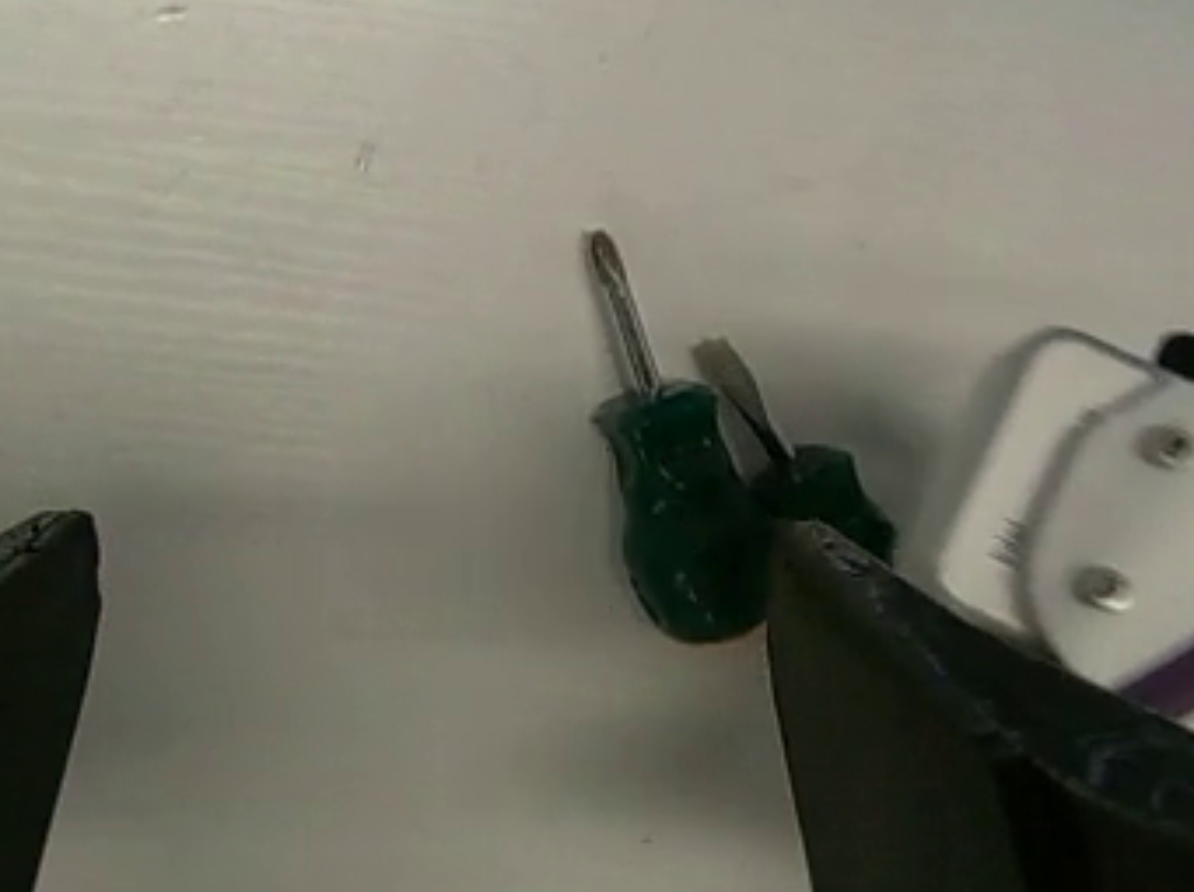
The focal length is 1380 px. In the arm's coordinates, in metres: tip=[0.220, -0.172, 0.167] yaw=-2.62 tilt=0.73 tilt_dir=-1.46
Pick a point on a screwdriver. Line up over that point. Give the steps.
Screwdriver: pixel (698, 536)
Going straight down, the gripper lands at: (208, 319)
Gap right in the image ≈ 0.102 m
Gap up in the image ≈ -0.051 m
Image right, in the arm's axes = (cos(yaw), sin(yaw)) = (cos(-2.62), sin(-2.62)) = (-0.867, -0.498)
Image up, in the arm's axes = (-sin(yaw), cos(yaw)) = (0.498, -0.867)
Move = gap right × image right + gap up × image up = 0.102 × (-0.867, -0.498) + (-0.051) × (0.498, -0.867) = (-0.114, -0.007) m
Goal = tip + move = (0.220, -0.172) + (-0.114, -0.007) = (0.106, -0.179) m
Length of the move = √((-0.114)² + (-0.007)²) = 0.114 m
Lined up before the move (within 0.02 m)? 0.114 ≥ 0.02, so no
